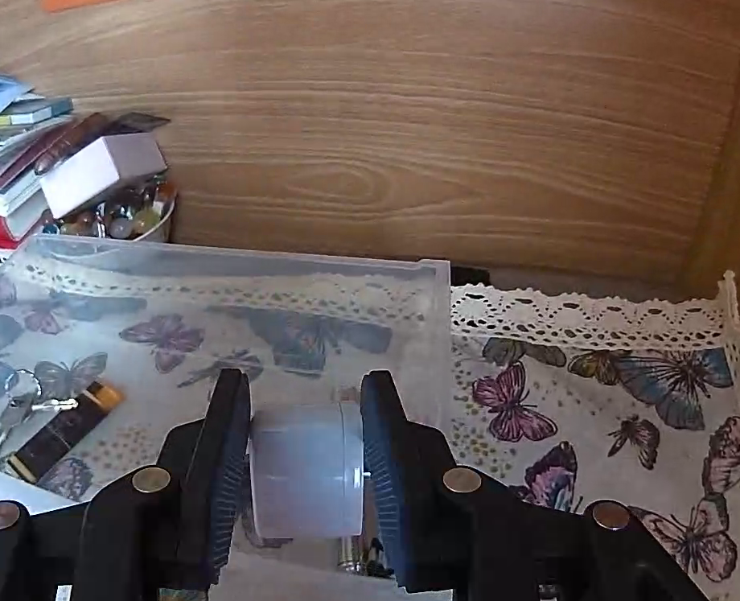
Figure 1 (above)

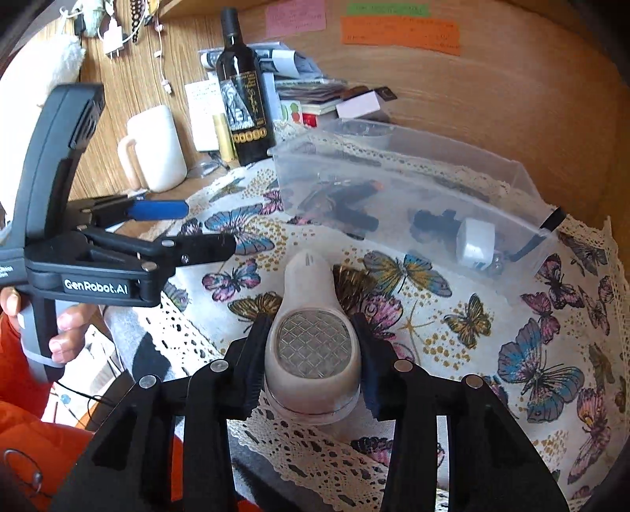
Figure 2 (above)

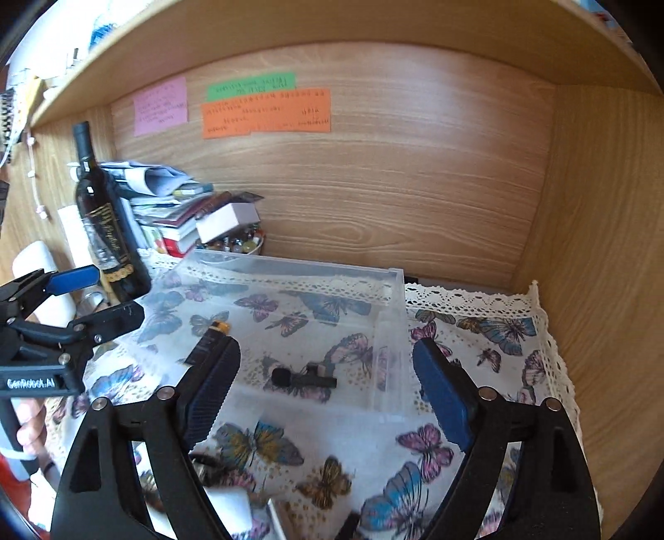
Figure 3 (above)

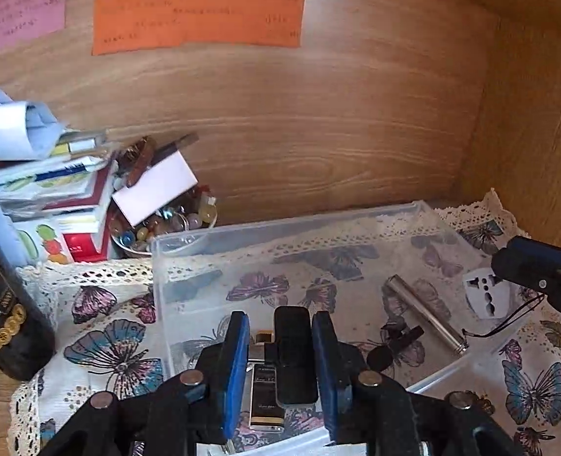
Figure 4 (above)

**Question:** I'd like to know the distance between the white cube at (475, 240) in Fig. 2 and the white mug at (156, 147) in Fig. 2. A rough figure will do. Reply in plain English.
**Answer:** Straight-line distance, the white cube at (475, 240) in Fig. 2 to the white mug at (156, 147) in Fig. 2: 45 cm.

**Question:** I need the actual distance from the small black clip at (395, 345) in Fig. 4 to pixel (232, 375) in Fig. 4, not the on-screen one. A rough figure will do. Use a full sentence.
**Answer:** The small black clip at (395, 345) in Fig. 4 and pixel (232, 375) in Fig. 4 are 18 cm apart.

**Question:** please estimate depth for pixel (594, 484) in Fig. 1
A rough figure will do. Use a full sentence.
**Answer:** Seen from the camera, pixel (594, 484) in Fig. 1 lies at a depth of 22 cm.

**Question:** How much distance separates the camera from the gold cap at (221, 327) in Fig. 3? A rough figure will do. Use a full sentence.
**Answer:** The distance from the camera to the gold cap at (221, 327) in Fig. 3 is 27 cm.

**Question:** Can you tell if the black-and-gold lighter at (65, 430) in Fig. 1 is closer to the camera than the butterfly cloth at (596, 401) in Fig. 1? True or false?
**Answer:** True.

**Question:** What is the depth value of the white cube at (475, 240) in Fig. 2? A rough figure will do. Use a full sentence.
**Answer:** The white cube at (475, 240) in Fig. 2 sits 15 cm from the camera.

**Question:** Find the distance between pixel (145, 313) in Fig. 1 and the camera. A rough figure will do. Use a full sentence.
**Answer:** As far as I can tell, pixel (145, 313) in Fig. 1 is 31 cm from the camera.

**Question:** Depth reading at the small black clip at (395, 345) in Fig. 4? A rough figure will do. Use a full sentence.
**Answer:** The small black clip at (395, 345) in Fig. 4 sits 22 cm from the camera.

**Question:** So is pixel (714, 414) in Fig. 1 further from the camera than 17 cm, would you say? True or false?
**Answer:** True.

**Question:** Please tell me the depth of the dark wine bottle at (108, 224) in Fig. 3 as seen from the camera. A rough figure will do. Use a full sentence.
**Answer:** The dark wine bottle at (108, 224) in Fig. 3 is at a depth of 25 cm.

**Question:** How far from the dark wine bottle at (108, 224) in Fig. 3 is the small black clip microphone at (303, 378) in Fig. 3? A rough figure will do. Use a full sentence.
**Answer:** The dark wine bottle at (108, 224) in Fig. 3 lies at a distance from the small black clip microphone at (303, 378) in Fig. 3 of about 32 cm.

